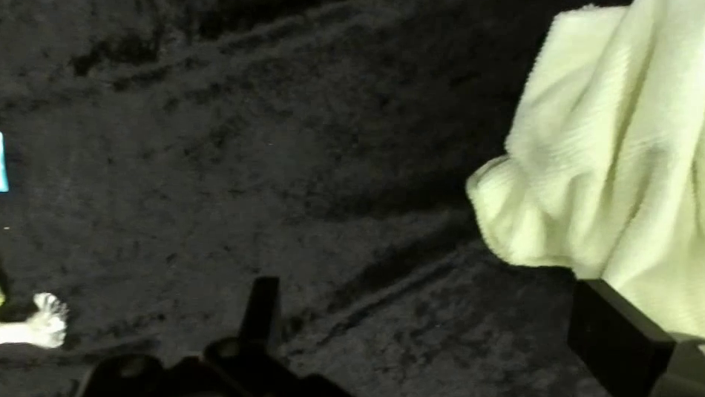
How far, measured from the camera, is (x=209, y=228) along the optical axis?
285 millimetres

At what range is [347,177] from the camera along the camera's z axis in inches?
10.77

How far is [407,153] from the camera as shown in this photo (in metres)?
0.268

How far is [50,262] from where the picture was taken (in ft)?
0.973

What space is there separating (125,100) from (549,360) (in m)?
0.259

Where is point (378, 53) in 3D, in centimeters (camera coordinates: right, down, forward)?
(1.2, -6.7, 25.6)

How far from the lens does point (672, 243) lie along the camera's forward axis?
0.772ft

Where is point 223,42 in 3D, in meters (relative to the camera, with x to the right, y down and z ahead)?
(-0.061, -0.074, 0.258)

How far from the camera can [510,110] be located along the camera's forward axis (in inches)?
10.22

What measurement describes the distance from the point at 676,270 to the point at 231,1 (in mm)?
231

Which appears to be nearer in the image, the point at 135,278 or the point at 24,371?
the point at 135,278

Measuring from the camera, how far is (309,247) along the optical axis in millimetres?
286

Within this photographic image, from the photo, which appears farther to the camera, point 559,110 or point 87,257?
point 87,257

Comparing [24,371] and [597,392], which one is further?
[24,371]

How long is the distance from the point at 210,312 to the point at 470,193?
157mm

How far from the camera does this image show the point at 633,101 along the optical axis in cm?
21.9

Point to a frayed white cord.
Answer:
(26, 331)

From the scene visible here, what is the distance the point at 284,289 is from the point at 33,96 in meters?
0.162
